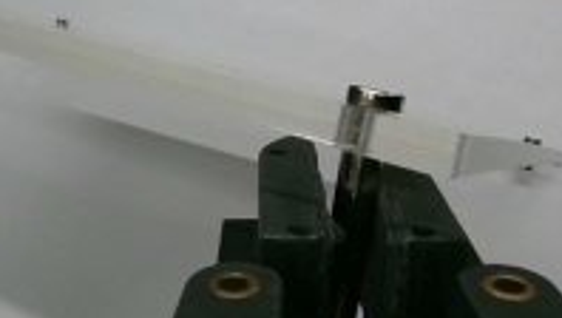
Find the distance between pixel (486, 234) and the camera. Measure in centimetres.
Maybe 25.5 cm.

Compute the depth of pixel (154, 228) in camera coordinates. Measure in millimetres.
That's 283 mm.

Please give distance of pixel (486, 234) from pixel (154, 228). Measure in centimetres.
About 14.5 cm.

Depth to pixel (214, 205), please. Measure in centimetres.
Somewhere near 28.8 cm.

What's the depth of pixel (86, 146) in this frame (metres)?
I'd estimate 0.337 m.

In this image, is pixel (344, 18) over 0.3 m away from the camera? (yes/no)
yes

